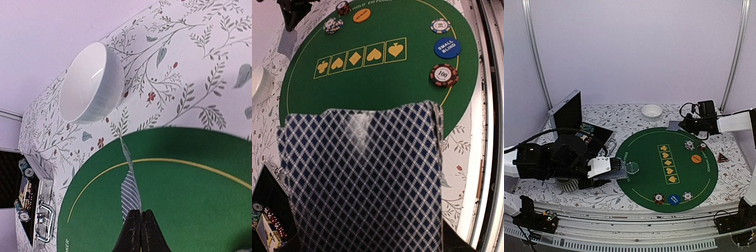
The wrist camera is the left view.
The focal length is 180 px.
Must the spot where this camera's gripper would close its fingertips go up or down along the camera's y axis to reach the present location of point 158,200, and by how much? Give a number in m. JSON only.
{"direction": "down", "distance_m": 0.029}

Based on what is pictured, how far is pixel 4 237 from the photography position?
57.3 centimetres

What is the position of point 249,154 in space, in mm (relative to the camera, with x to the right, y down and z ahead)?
(105, 25, 127)

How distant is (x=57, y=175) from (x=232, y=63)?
14.61 inches

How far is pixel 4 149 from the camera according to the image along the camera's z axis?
0.443m

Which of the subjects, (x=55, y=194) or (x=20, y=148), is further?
(x=20, y=148)

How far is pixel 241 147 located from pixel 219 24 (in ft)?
0.485

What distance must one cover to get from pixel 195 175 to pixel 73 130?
25.6 centimetres

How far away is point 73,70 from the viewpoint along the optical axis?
27.2 cm

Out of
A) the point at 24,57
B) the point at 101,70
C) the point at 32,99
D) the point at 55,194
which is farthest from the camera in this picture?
the point at 32,99

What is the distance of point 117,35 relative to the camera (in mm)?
318

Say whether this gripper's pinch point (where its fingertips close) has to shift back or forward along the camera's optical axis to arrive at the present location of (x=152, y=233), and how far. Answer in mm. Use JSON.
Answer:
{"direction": "back", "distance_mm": 26}

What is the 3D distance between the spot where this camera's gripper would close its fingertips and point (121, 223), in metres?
0.137

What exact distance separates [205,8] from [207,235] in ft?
0.889

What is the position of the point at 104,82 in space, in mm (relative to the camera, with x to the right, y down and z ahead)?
(-25, -48, 196)

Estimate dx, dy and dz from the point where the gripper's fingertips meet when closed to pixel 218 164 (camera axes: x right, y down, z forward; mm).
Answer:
(76, -16, 52)

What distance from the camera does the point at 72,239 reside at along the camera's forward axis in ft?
0.907

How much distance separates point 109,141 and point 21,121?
2.153 feet

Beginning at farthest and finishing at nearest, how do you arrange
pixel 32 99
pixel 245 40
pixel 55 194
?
pixel 32 99 → pixel 55 194 → pixel 245 40

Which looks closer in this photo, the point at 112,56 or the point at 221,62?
the point at 221,62

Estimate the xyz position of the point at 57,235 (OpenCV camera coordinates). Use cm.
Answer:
(-15.1, 23.5, 31.6)

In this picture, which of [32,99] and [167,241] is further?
[32,99]

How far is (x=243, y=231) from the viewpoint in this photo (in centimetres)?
11.1

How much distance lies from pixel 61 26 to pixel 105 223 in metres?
0.371

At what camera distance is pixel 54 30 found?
1.067 ft

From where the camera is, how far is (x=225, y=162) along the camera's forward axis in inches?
5.55

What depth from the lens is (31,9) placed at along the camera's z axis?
26.5cm
